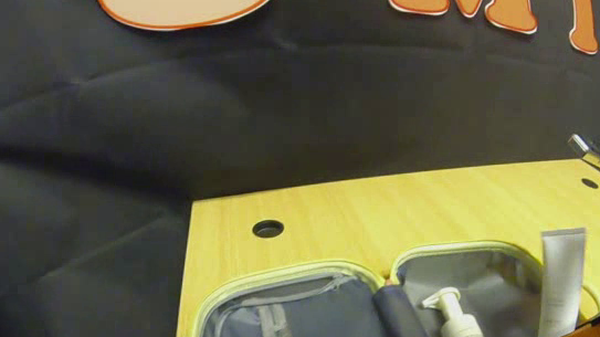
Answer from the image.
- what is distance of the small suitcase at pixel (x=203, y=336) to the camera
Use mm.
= 352
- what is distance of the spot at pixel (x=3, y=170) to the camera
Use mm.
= 492
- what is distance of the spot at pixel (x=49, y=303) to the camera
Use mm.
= 556
